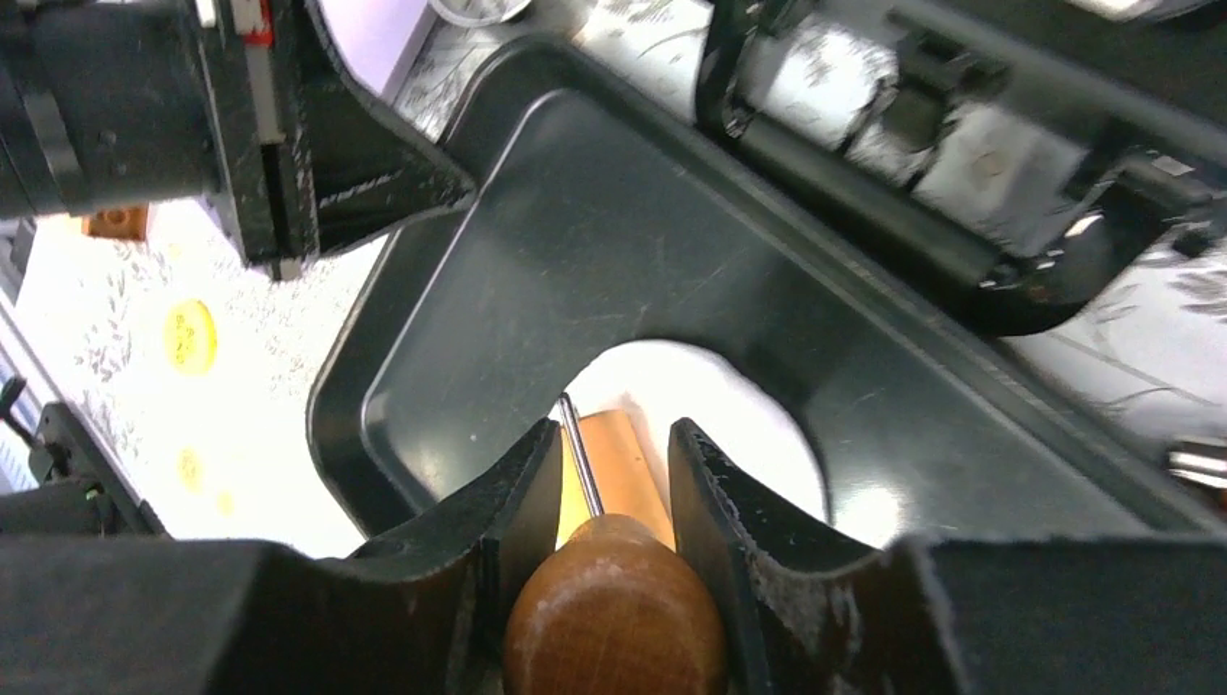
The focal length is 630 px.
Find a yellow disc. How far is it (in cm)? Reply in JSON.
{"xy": [190, 332], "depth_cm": 39.5}
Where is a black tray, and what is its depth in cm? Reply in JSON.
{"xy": [624, 239], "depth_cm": 25.6}
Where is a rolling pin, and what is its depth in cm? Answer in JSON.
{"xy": [615, 630], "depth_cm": 7.6}
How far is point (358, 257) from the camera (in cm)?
32.7
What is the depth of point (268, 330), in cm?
36.6
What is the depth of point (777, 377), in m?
0.229
